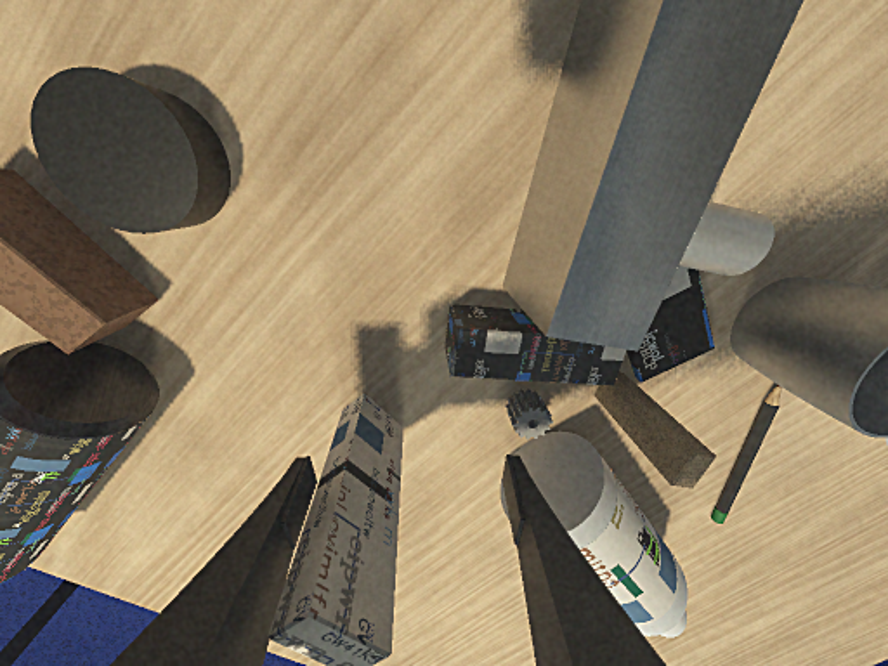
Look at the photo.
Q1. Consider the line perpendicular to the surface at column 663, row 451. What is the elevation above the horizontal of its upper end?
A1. about 0°

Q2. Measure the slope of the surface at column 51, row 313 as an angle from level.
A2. about 0°

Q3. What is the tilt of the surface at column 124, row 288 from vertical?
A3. about 0°

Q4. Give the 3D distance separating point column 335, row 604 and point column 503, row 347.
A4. about 104 millimetres

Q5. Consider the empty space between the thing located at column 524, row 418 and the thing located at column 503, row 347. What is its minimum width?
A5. about 24 millimetres

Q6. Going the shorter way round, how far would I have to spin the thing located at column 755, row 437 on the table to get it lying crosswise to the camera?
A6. about 90°

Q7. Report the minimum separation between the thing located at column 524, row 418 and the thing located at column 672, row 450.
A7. about 31 millimetres

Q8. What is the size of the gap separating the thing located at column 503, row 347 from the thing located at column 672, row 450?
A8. about 19 millimetres

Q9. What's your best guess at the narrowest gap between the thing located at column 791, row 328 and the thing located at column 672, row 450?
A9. about 59 millimetres

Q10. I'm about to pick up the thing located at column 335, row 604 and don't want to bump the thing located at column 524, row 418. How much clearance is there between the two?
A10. about 62 millimetres

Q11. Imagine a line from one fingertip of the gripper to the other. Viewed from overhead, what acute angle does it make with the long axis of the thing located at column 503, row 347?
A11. about 5°

